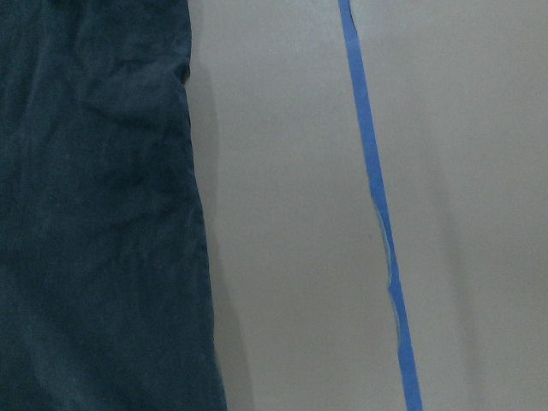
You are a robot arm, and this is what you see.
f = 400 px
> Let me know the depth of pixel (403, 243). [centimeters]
Around 26.3 centimeters.
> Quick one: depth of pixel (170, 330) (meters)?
Roughly 0.266 meters from the viewpoint.
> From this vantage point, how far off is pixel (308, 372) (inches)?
Looks like 10.2 inches.
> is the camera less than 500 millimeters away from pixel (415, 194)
Yes.
